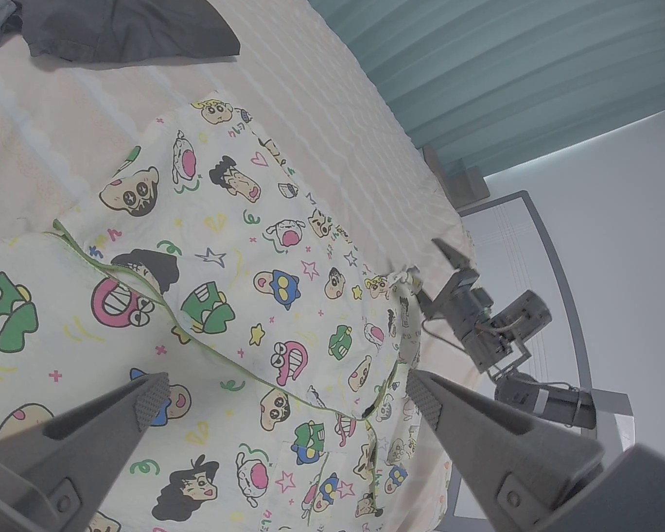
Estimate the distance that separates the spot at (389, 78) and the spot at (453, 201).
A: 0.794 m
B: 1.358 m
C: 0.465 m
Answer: A: 0.794 m
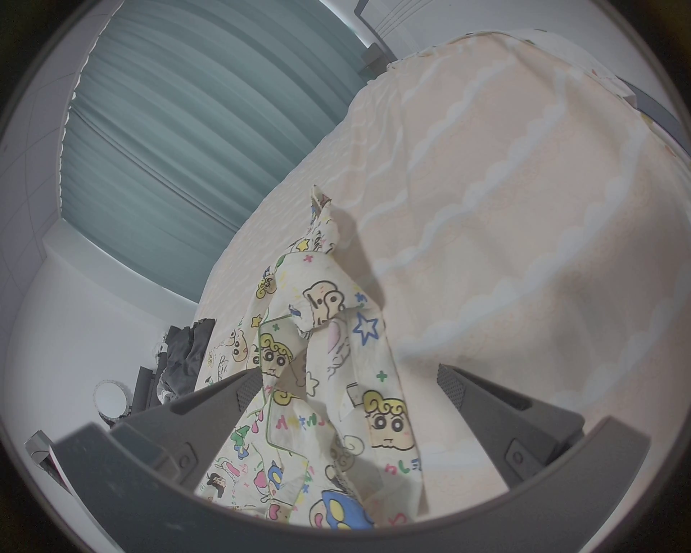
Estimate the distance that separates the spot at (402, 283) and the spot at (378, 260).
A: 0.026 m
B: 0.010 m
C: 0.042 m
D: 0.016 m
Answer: C: 0.042 m
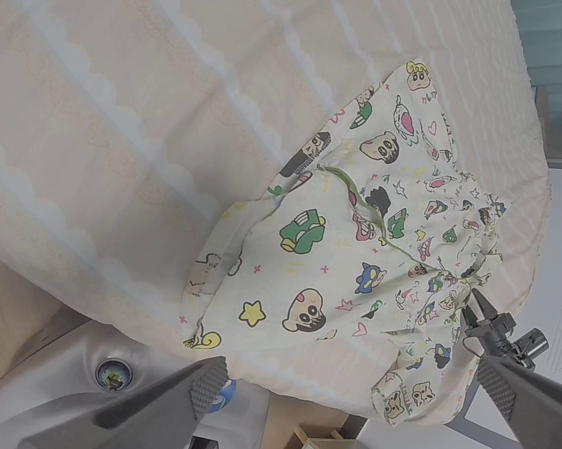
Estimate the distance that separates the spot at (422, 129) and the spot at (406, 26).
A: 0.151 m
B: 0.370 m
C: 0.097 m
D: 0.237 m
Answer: A: 0.151 m
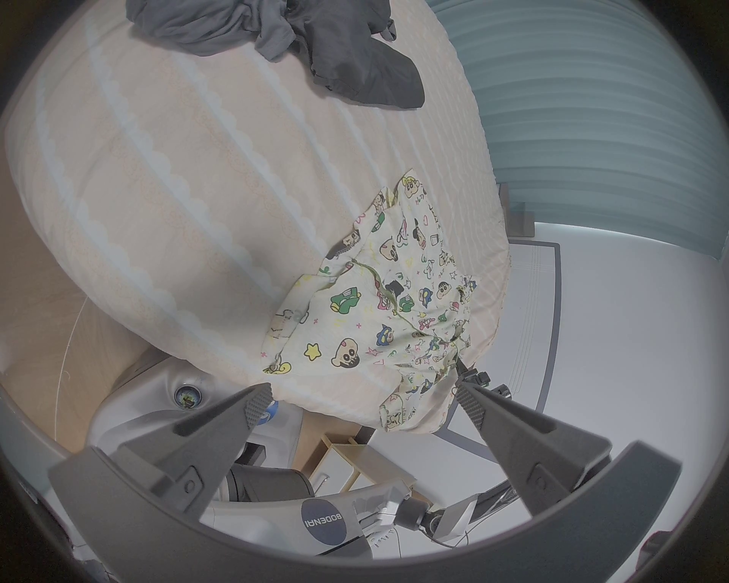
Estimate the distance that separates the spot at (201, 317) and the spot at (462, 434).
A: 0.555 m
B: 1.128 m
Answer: B: 1.128 m
